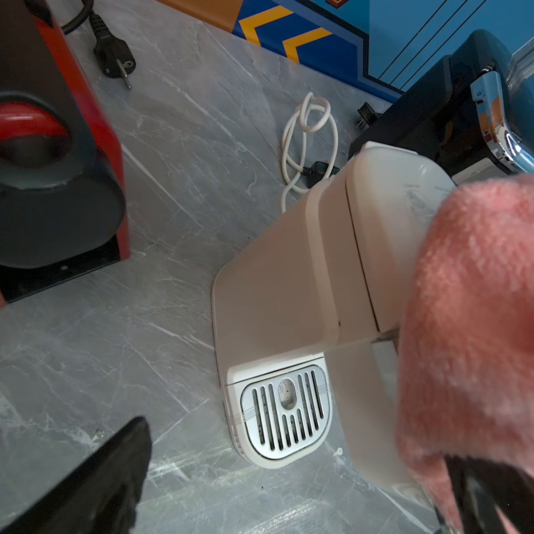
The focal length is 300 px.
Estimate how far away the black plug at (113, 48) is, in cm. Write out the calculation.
Physical size ≈ 3.5 cm
Opposite edges: (96, 57), (126, 43)
Size in pixels = sqrt((126 - 96)^2 + (57 - 43)^2) = 33 px
Distance from the camera = focal length * physical size / size in pixels = 300 * 3.5 / 33 = 31.8 cm
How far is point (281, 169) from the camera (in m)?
0.442
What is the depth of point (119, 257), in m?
0.286
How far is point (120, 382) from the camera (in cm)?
26.2
